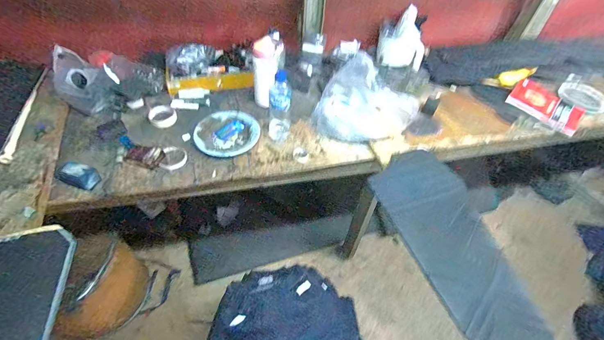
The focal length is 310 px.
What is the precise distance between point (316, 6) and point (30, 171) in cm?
97.6

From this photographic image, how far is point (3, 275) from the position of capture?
0.605m

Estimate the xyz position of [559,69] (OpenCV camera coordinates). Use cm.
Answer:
(106.5, -41.4, 128.8)

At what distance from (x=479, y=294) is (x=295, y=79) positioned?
2.856ft

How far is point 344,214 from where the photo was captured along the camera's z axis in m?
1.638

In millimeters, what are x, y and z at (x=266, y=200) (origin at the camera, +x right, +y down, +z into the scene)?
(-184, 158, 1640)

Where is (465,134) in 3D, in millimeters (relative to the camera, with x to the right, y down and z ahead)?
(555, -119, 1058)

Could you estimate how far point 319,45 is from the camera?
114.3cm

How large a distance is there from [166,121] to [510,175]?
2.060 meters

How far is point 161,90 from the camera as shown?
1.053 metres

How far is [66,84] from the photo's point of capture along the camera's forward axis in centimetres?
88.9

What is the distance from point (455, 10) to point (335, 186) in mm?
948

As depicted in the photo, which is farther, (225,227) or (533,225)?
(533,225)

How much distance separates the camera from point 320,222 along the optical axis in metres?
1.662

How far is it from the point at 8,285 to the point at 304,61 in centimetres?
102.1

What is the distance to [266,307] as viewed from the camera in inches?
41.80

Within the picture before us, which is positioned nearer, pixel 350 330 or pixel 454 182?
pixel 454 182

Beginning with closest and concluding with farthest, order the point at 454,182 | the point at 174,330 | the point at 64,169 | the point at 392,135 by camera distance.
the point at 64,169, the point at 454,182, the point at 392,135, the point at 174,330

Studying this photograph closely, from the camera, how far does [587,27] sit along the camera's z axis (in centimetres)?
172.3

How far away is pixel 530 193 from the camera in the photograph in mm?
1990

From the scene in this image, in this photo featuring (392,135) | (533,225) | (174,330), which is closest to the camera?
(392,135)

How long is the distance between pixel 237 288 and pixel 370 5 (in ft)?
3.909

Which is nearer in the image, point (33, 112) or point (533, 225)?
point (33, 112)
